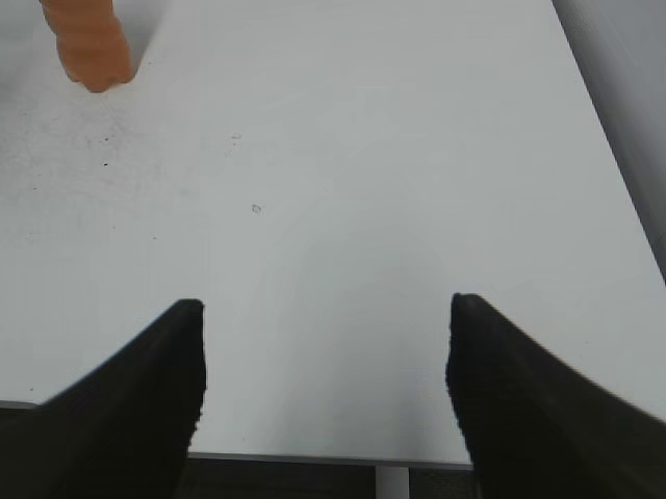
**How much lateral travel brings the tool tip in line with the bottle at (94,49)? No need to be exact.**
20 cm to the left

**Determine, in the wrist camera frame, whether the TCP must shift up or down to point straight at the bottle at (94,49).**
Up

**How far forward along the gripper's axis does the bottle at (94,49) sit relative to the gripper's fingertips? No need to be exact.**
38 cm

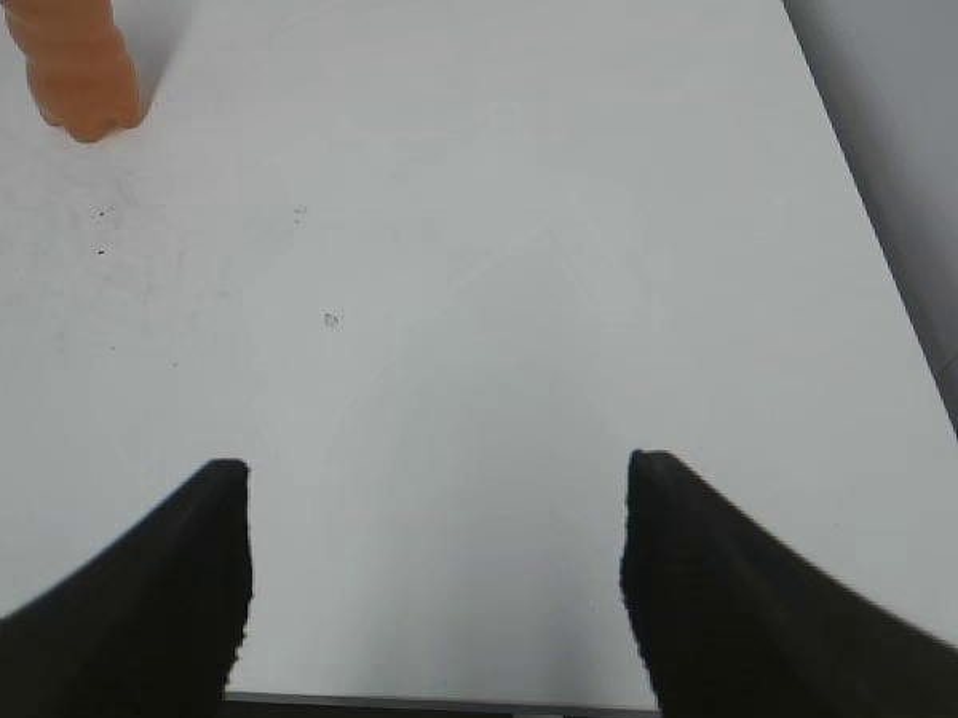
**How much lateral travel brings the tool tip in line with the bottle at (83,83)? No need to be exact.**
20 cm to the left

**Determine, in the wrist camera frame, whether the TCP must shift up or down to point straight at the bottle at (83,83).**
Up

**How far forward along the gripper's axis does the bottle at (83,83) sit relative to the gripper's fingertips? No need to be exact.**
39 cm

